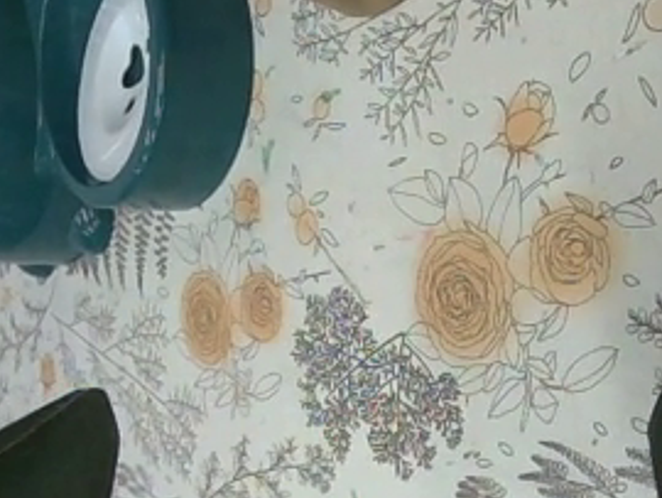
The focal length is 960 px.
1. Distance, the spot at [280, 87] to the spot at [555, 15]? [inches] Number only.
4.9
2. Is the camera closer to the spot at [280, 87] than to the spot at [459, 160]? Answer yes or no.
No
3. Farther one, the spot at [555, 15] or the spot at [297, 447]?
spot at [297, 447]
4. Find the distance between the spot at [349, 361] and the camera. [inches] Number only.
12.8
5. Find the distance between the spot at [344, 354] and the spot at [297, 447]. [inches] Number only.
1.9
